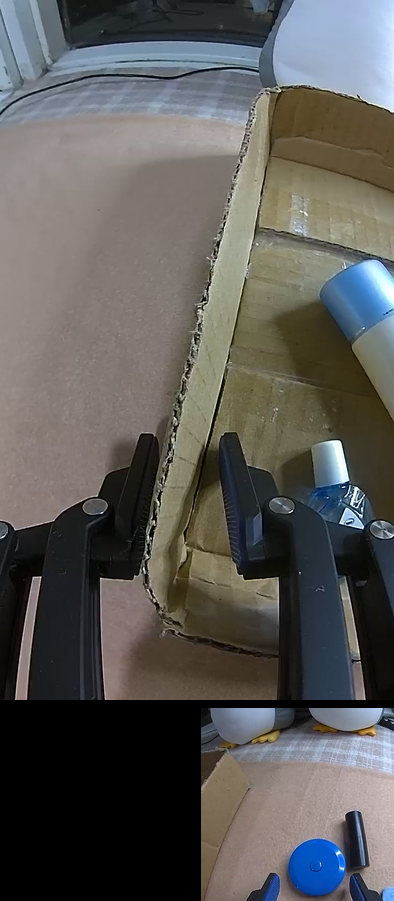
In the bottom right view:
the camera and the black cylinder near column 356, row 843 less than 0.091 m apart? No.
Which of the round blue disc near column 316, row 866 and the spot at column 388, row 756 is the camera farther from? The spot at column 388, row 756.
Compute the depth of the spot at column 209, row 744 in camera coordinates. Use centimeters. Approx. 38.1 cm.
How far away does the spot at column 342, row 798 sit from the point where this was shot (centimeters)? Approx. 16.5 cm.
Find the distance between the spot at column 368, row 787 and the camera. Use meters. Approx. 0.166 m.
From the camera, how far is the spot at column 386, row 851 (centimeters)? Approx. 12.3 cm.
